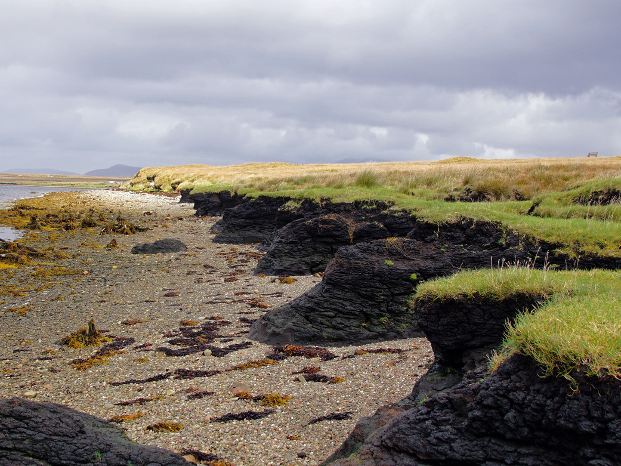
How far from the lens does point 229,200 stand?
39899 mm

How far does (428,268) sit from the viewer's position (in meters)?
11.1

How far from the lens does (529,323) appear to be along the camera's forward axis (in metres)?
4.39

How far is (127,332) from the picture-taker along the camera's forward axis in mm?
12273

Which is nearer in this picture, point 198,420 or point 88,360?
point 198,420

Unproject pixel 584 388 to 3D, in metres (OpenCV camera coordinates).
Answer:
(1.73, 0.99, 3.75)

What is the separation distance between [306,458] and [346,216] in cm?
1204

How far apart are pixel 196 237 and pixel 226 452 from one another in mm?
23363

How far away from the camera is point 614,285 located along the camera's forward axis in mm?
6421

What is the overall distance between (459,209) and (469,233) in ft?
6.97

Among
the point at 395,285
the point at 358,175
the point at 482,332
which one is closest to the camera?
the point at 482,332

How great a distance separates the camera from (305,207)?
24837 mm

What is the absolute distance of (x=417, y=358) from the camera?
9.41 metres

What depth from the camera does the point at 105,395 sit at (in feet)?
28.0

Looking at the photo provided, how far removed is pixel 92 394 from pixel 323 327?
4.50 metres

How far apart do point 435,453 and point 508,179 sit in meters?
20.6

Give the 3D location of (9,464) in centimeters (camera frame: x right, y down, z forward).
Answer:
(-258, 199, 435)

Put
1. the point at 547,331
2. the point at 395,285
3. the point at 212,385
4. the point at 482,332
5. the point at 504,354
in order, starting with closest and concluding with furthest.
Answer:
the point at 547,331 → the point at 504,354 → the point at 482,332 → the point at 212,385 → the point at 395,285

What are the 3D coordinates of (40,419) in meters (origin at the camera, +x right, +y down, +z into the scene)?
(-2.50, 1.73, 4.72)

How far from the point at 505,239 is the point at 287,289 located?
20.3 feet

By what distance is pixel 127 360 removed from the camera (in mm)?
10322

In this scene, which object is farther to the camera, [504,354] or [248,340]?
[248,340]

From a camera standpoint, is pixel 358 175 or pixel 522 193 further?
pixel 358 175
